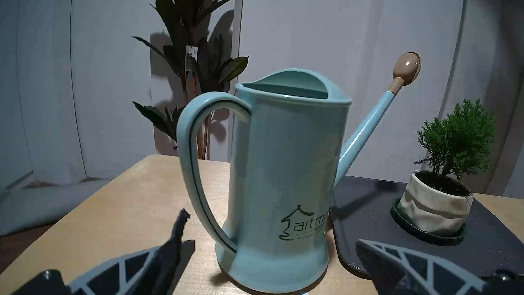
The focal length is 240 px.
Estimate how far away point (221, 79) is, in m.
1.315
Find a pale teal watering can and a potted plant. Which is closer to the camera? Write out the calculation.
Pale teal watering can: pixel (279, 173), depth ≈ 21.5 cm
Potted plant: pixel (442, 186), depth ≈ 38.6 cm
Depths: 21.5 < 38.6
Closer: pale teal watering can
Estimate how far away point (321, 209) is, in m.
0.247
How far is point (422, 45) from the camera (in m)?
1.274
